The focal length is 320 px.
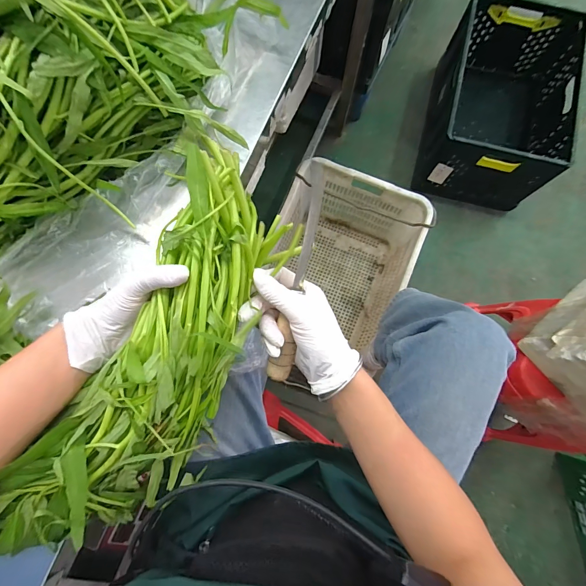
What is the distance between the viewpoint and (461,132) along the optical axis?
140.3 cm

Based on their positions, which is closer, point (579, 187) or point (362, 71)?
point (362, 71)

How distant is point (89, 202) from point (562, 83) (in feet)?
5.209

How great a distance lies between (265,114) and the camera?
1.381ft

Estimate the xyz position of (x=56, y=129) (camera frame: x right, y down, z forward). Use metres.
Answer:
(-0.229, -0.157, 0.317)

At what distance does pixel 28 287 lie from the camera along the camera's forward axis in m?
0.362

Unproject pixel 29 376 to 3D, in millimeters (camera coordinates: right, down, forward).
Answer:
(-213, 69, 254)

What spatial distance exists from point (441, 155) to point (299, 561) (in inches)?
47.03

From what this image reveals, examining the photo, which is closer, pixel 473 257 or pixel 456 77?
pixel 456 77

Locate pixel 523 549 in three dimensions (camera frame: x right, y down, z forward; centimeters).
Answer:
(73.5, 82.2, 98.9)

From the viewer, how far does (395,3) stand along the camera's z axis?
95.3cm

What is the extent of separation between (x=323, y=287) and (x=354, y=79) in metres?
0.714

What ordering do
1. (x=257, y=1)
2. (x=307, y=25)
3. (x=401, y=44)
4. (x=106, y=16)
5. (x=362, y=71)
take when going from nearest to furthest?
(x=106, y=16) → (x=257, y=1) → (x=307, y=25) → (x=362, y=71) → (x=401, y=44)

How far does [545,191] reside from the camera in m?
1.299

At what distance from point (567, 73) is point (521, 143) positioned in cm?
23.4

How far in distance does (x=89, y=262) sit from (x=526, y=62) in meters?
1.802

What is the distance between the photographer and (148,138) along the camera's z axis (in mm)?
376

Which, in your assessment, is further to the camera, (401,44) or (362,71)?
(401,44)

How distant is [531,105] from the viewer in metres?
1.339

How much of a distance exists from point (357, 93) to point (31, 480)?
4.500ft

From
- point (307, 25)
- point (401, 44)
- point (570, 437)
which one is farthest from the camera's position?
point (401, 44)

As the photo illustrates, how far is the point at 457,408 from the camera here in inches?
14.62

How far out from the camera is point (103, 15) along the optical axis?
0.305 metres
